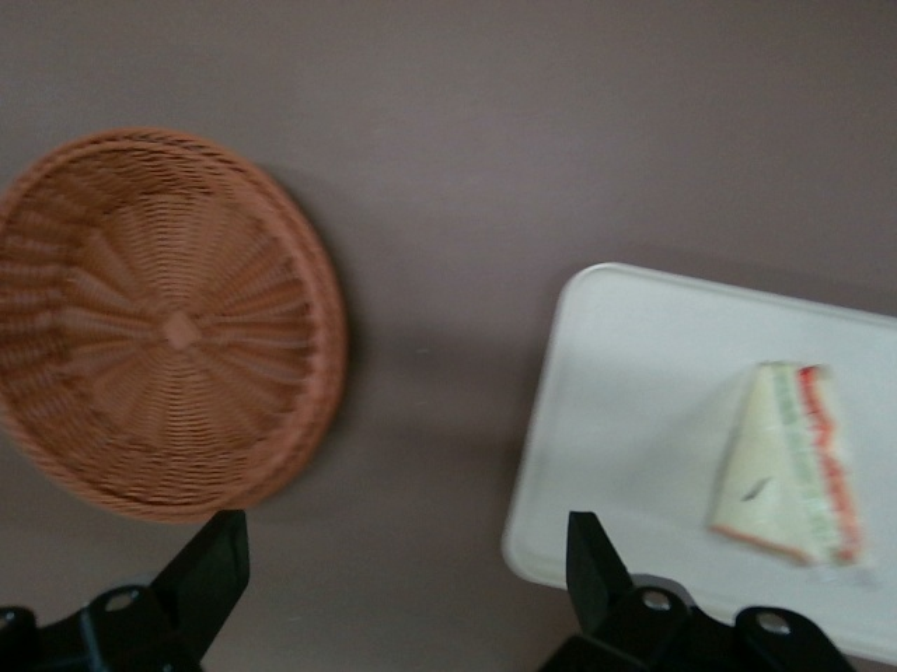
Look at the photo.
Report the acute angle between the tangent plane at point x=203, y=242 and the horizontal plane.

1 degree

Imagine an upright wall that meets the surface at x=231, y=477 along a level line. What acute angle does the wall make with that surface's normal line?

63 degrees

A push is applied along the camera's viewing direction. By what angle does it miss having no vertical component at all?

80 degrees

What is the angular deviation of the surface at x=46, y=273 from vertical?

41 degrees

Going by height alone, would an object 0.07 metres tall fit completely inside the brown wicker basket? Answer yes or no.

No

